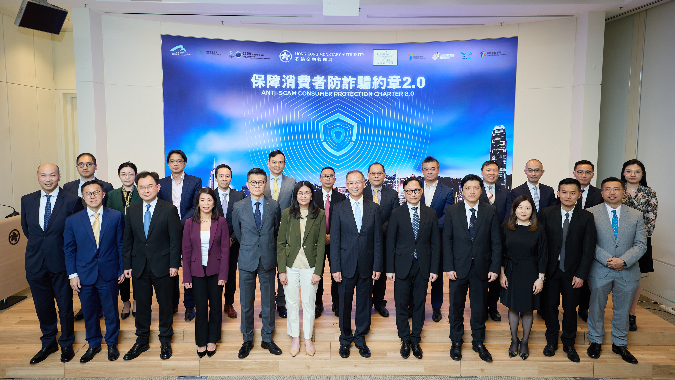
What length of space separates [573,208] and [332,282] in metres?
2.52

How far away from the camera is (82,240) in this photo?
3.35m

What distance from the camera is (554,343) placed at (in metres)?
3.60

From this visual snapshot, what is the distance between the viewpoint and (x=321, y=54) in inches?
247

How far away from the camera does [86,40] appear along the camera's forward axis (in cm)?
543

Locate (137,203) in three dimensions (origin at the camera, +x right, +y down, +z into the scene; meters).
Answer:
(-1.86, 0.12, 3.42)

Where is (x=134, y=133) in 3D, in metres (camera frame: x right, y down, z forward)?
(-3.25, -0.90, 5.91)

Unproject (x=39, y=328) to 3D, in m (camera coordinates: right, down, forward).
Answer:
(-3.15, 1.46, 3.89)

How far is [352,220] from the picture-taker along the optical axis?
11.2 ft

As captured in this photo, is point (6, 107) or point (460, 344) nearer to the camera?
point (460, 344)

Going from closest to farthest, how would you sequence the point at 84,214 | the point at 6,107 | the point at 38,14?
the point at 84,214
the point at 38,14
the point at 6,107

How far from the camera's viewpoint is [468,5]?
5164 mm

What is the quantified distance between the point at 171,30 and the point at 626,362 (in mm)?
7308

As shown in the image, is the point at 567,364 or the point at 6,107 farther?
the point at 6,107

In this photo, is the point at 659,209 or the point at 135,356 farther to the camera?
the point at 659,209

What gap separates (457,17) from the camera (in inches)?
220

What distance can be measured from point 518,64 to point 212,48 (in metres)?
5.04

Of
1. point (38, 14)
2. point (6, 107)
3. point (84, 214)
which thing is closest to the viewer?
point (84, 214)

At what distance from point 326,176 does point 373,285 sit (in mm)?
1341

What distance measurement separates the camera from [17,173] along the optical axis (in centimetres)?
605

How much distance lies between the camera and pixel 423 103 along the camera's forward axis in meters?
6.30

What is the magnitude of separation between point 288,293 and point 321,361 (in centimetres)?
74

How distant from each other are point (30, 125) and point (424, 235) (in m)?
6.89
